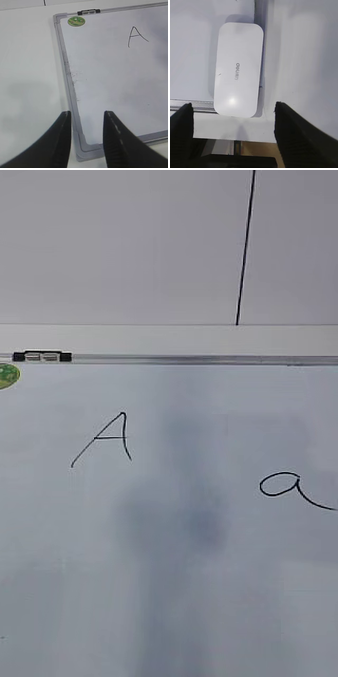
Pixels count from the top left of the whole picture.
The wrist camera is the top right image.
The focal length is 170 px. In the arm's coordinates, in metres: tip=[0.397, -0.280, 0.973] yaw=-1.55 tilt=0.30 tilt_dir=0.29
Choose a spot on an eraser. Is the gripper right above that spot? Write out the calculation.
Eraser: at (237, 66)
Where the gripper would land: (238, 84)
Gap right in the image ≈ -0.001 m
Gap up in the image ≈ 0.025 m
Image right, in the arm's axes = (cos(yaw), sin(yaw)) = (cos(-1.55), sin(-1.55)) = (0.021, -1.000)
Image up, in the arm's axes = (-sin(yaw), cos(yaw)) = (1.000, 0.021)
Move = gap right × image right + gap up × image up = -0.001 × (0.021, -1.000) + 0.025 × (1.000, 0.021) = (0.025, 0.002) m
New position = tip + move = (0.397, -0.280) + (0.025, 0.002) = (0.422, -0.278) m
Length of the move = √(0.025² + 0.002²) = 0.025 m
Lined up (within 0.02 m)? 0.025 ≥ 0.02, so no
